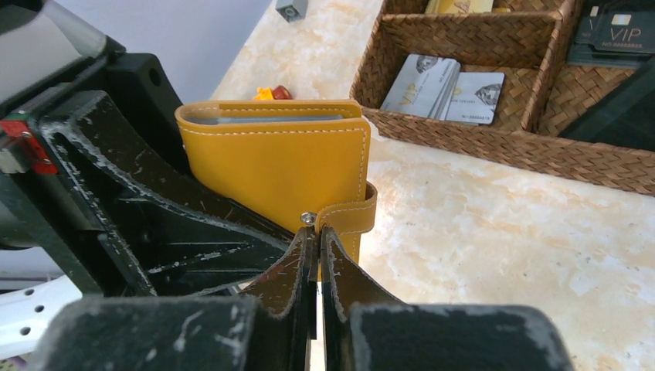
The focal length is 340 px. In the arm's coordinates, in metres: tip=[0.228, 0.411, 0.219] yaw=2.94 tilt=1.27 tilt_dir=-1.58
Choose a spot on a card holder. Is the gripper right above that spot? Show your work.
Card holder: at (278, 151)
Spot straight below the gripper: (432, 272)
Error right in the picture ≈ 0.002 m
Error up in the picture ≈ 0.026 m
Picture right, in the arm's axes = (cos(yaw), sin(yaw)) = (cos(2.94), sin(2.94)) = (-0.980, 0.200)
Picture up, in the arm's axes = (-sin(yaw), cos(yaw)) = (-0.200, -0.980)
Move = error right × picture right + error up × picture up = 0.002 × (-0.980, 0.200) + 0.026 × (-0.200, -0.980) = (-0.007, -0.025) m
New position = tip + move = (0.228, 0.411) + (-0.007, -0.025) = (0.221, 0.386) m
Length of the move = √((-0.007)² + (-0.025)²) = 0.026 m
Lined up (within 0.02 m)? 0.026 ≥ 0.02, so no
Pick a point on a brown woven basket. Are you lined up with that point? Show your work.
Brown woven basket: at (512, 42)
Spot straight below the gripper: (432, 272)
Error right in the picture ≈ 0.101 m
Error up in the picture ≈ 0.182 m
Picture right, in the arm's axes = (cos(yaw), sin(yaw)) = (cos(2.94), sin(2.94)) = (-0.980, 0.200)
Picture up, in the arm's axes = (-sin(yaw), cos(yaw)) = (-0.200, -0.980)
Move = error right × picture right + error up × picture up = 0.101 × (-0.980, 0.200) + 0.182 × (-0.200, -0.980) = (-0.135, -0.158) m
New position = tip + move = (0.228, 0.411) + (-0.135, -0.158) = (0.093, 0.253) m
Length of the move = √((-0.135)² + (-0.158)²) = 0.208 m
Lined up (within 0.02 m)? 0.208 ≥ 0.02, so no
